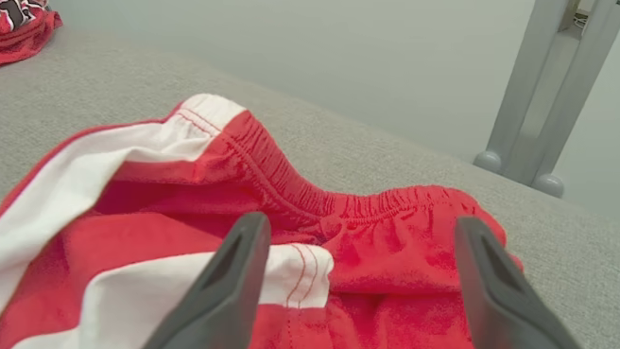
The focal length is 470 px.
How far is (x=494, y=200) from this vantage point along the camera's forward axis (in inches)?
13.03

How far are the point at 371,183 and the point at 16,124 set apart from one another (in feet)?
0.86

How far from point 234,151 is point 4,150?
222 mm

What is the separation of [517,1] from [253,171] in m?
0.50

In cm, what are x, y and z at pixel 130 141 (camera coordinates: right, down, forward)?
(-6.4, -1.2, 17.3)

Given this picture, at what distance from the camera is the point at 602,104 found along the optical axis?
54.8 cm

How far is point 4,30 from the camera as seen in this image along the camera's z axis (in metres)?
0.44

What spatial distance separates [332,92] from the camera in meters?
0.75

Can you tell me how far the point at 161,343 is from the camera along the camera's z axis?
73mm

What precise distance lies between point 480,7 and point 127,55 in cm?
42.2

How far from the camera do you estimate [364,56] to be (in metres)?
0.70

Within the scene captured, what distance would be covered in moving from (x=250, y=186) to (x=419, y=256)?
0.266 feet

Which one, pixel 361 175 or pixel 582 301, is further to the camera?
pixel 361 175

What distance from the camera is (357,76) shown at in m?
0.72

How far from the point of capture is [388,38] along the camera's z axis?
66.2cm

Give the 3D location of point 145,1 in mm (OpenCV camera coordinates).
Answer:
(-300, -317, 882)

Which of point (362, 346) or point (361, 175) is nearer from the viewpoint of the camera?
point (362, 346)

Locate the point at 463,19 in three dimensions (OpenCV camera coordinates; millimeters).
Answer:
(200, -201, 597)

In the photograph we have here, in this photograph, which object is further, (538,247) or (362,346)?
(538,247)

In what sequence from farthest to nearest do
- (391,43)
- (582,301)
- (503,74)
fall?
1. (391,43)
2. (503,74)
3. (582,301)

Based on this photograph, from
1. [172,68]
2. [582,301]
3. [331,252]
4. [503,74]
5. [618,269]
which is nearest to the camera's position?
[331,252]

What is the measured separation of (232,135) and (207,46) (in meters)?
0.71

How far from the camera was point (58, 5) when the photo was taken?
1.01 meters
